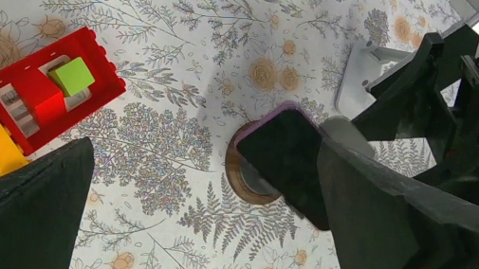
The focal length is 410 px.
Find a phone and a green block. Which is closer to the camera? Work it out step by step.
Phone: pixel (278, 144), depth ~ 36.7 cm
Green block: pixel (71, 76), depth ~ 33.2 cm
Depths: 33.2 < 36.7
Closer to the camera: green block
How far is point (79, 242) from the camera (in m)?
0.354
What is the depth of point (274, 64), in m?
0.485
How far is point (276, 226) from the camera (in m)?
0.467
